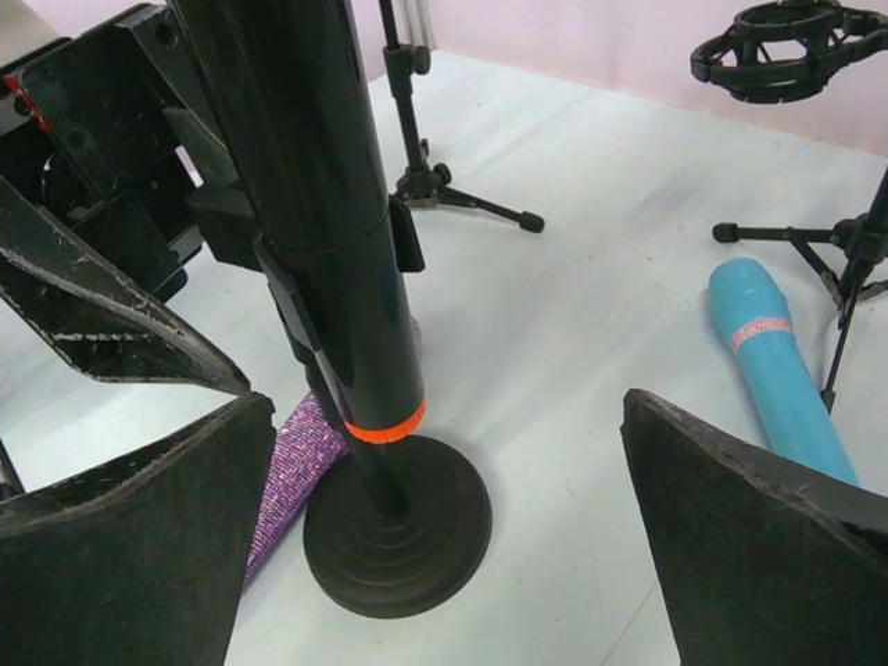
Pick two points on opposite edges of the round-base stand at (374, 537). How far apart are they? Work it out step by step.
Actual size ~ 10.7 cm
Endpoints: (307, 559), (488, 502)
Apparent size = sqrt((488 - 307)**2 + (559 - 502)**2) = 190 px
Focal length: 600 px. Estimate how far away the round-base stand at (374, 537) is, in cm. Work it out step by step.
Depth = focal length * actual size / apparent size = 600 * 10.7 / 190 = 33.8 cm
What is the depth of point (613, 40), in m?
0.699
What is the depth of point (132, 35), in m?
0.210
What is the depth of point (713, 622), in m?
0.099
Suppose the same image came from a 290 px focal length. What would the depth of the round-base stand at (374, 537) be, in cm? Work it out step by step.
Depth = focal length * actual size / apparent size = 290 * 10.7 / 190 = 16.3 cm
